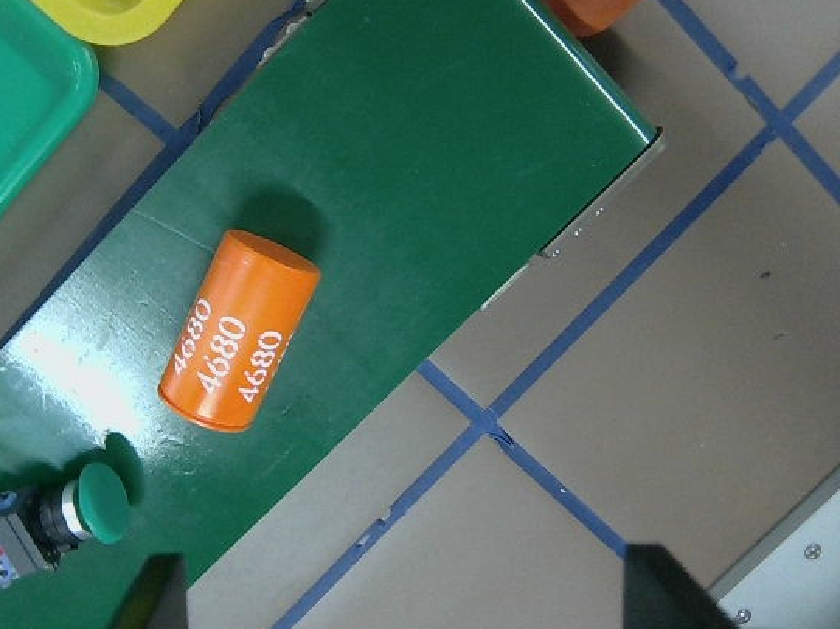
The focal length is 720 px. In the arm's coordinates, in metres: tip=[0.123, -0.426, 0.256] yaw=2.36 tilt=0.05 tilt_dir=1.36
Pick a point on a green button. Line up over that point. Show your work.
Green button: at (103, 505)
Spot straight below the gripper: (361, 364)
Gap right in the image ≈ -0.127 m
Gap up in the image ≈ -0.064 m
Image right, in the arm's axes = (cos(yaw), sin(yaw)) = (cos(2.36), sin(2.36)) = (-0.710, 0.704)
Image up, in the arm's axes = (-sin(yaw), cos(yaw)) = (-0.704, -0.710)
Move = gap right × image right + gap up × image up = -0.127 × (-0.710, 0.704) + (-0.064) × (-0.704, -0.710) = (0.135, -0.044) m
Goal = tip + move = (0.123, -0.426) + (0.135, -0.044) = (0.258, -0.470) m
Distance to move = √(0.135² + (-0.044)²) = 0.142 m
Lined up before the move (within 0.02 m)? 0.142 ≥ 0.02, so no
